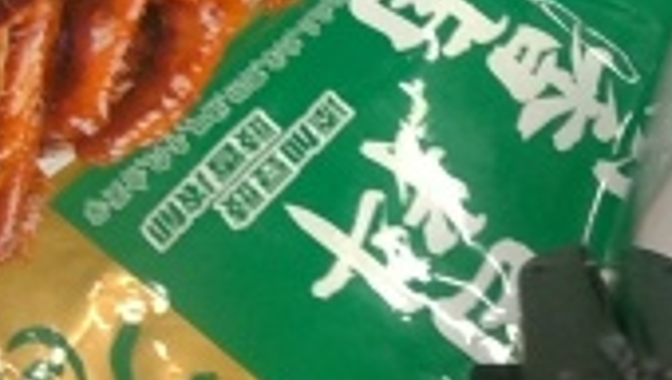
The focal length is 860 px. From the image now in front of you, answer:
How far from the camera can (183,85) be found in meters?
0.156

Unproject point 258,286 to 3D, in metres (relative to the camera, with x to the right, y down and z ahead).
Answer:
(-0.011, 0.014, 0.132)

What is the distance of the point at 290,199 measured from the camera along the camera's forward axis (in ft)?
0.451

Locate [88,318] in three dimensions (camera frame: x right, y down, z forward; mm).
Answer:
(-36, 20, 138)

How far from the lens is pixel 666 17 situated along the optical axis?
0.139m

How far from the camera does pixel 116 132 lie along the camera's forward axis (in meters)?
0.153

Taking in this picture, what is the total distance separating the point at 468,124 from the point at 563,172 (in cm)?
1.7

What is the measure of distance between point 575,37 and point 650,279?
0.059m

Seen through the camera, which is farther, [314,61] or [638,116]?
[314,61]

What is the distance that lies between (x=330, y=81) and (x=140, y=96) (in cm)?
3.2

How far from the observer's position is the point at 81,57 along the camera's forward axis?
6.52 inches

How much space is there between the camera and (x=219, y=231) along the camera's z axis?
13.8cm

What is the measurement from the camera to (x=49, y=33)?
17.1cm

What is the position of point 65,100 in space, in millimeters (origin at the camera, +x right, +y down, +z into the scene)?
(-44, -15, 160)

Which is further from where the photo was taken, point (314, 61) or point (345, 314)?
point (314, 61)

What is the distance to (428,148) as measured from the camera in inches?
5.37

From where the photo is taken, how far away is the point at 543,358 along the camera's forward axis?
81 mm

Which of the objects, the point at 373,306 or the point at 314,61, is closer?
the point at 373,306

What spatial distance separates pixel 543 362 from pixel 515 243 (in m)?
0.047

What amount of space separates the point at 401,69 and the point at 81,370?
2.66 inches
